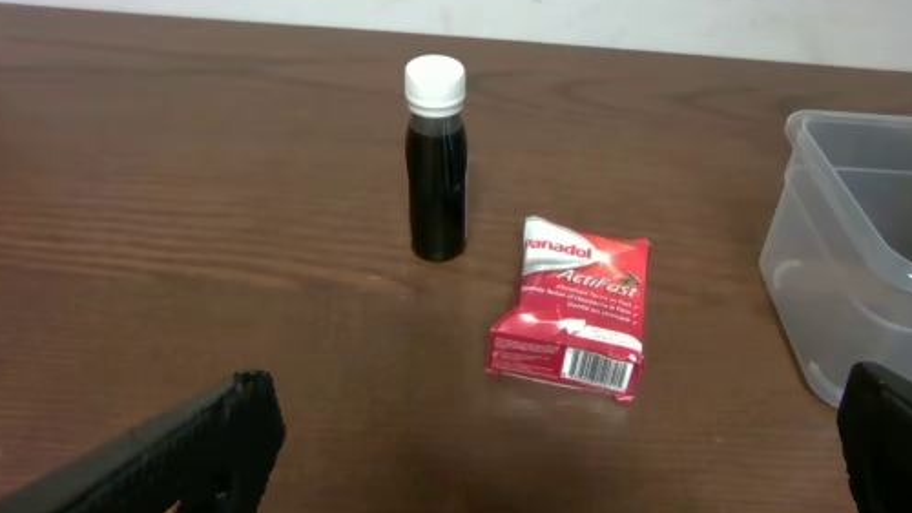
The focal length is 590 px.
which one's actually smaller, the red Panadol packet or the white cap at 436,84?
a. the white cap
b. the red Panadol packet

a.

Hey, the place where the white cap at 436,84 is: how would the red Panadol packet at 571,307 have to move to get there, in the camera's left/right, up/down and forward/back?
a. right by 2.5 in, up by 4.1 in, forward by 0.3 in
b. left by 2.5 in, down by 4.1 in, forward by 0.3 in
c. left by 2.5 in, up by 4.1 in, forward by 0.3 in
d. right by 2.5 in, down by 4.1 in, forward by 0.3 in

c.

